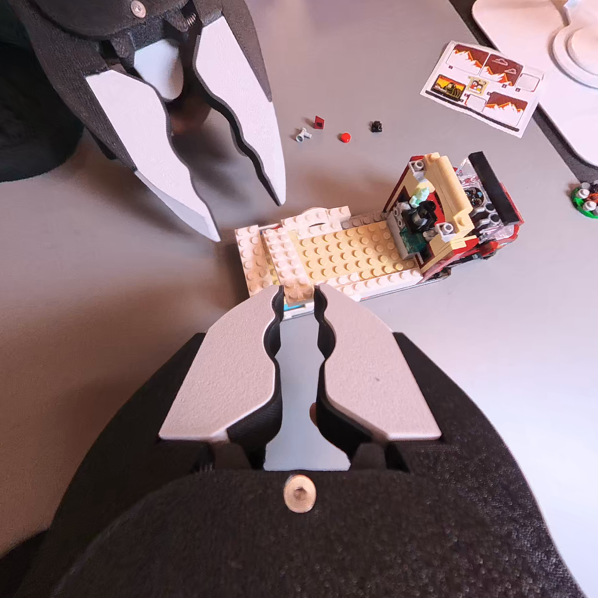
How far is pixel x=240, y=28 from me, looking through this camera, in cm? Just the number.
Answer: 14.3
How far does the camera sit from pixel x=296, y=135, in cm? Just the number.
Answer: 23.6
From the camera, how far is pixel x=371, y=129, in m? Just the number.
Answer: 0.238
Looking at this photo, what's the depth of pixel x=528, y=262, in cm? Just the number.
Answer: 20.6
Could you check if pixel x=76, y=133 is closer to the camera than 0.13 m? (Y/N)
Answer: N.
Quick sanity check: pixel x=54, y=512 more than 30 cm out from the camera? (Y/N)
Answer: N.
